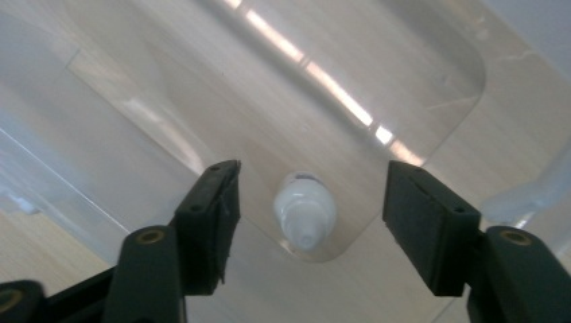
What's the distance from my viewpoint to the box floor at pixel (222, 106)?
18.5 centimeters
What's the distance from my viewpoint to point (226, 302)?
19.7 centimeters
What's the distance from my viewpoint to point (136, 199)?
19.1 centimeters
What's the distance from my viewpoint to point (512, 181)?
18.6 centimeters
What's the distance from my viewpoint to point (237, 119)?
18.5 centimeters
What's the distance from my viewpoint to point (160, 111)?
18.5 centimeters
